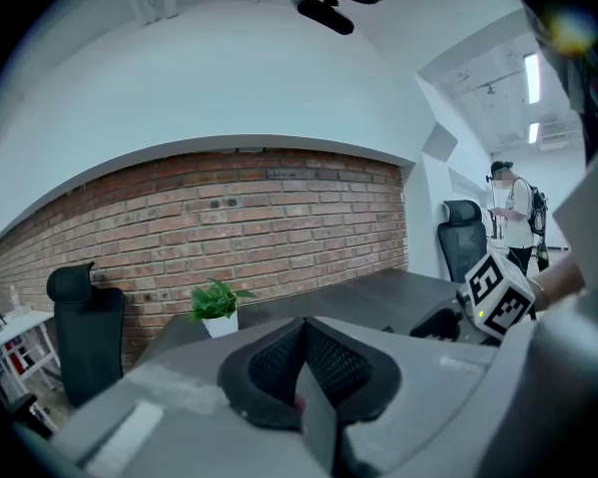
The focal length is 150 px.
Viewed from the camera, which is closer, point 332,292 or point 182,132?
point 182,132

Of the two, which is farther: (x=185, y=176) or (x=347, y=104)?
(x=347, y=104)

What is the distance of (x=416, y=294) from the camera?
1.611 feet

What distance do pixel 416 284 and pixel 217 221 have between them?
2.952 ft

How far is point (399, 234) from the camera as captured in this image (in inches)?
34.81

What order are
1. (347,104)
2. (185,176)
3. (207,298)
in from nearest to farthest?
(207,298)
(185,176)
(347,104)

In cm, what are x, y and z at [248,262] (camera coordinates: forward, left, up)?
(61.2, 20.9, -9.7)

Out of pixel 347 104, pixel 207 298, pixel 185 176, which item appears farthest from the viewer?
pixel 347 104

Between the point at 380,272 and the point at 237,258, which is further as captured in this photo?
the point at 380,272

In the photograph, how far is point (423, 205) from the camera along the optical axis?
78.2 cm

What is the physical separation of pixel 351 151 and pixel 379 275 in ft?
2.167

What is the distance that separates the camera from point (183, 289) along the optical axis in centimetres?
52.8

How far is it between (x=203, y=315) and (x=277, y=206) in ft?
1.587

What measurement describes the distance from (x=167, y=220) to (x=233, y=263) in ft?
1.082

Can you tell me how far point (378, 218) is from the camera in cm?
81.9

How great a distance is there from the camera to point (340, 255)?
0.743 meters

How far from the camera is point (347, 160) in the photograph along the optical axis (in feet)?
2.439

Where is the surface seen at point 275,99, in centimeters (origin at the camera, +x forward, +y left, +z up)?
(47.2, 9.1, 55.2)

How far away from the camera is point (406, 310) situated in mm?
414

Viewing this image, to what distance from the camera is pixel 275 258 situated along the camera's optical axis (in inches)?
25.44

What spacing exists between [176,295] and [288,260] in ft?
1.692

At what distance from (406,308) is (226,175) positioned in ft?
2.765

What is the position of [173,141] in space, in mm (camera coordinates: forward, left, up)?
(382, 434, 338)
